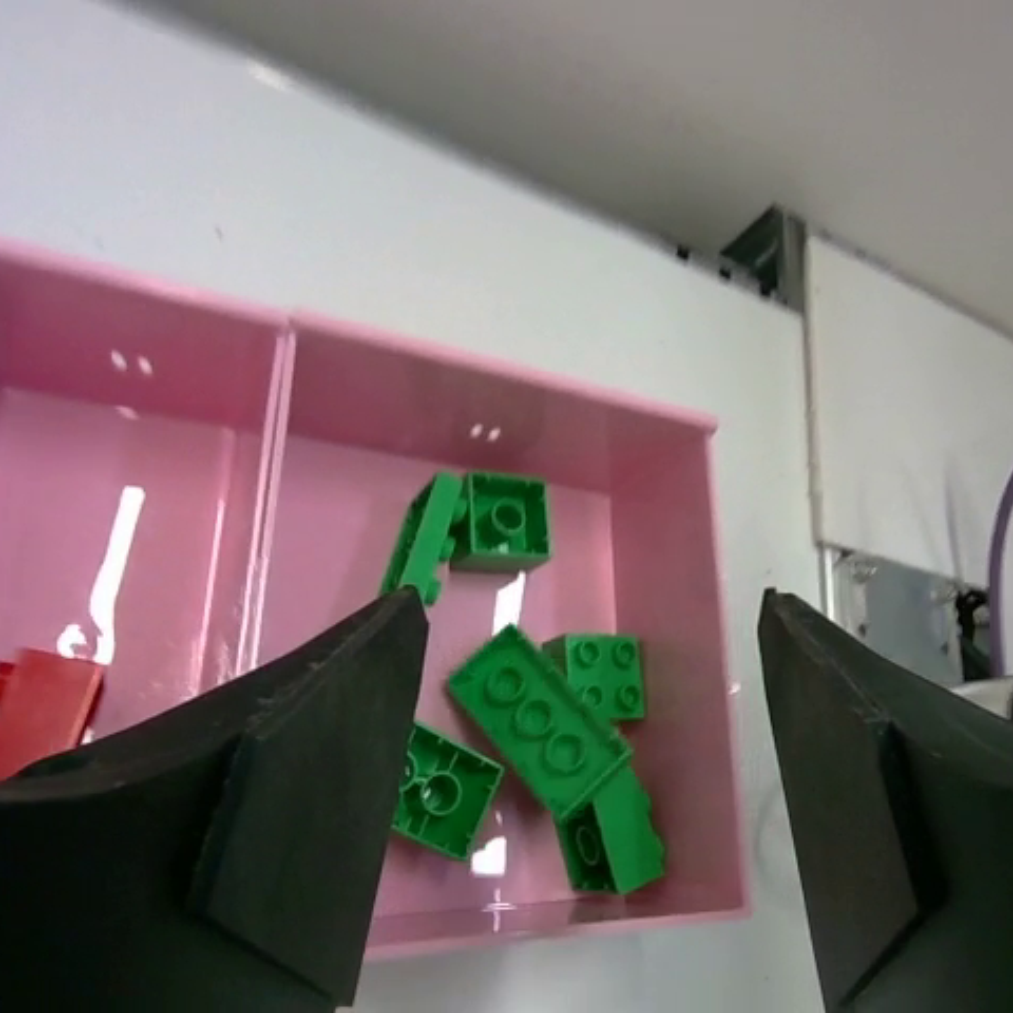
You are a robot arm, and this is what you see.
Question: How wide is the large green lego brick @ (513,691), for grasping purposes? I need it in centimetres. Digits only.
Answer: 3.1

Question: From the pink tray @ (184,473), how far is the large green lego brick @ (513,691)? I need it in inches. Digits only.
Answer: 5.1

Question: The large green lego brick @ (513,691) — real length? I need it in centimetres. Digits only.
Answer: 6.2

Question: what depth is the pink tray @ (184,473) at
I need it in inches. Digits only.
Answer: 10.6

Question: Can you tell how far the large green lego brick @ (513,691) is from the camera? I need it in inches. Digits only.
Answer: 11.0

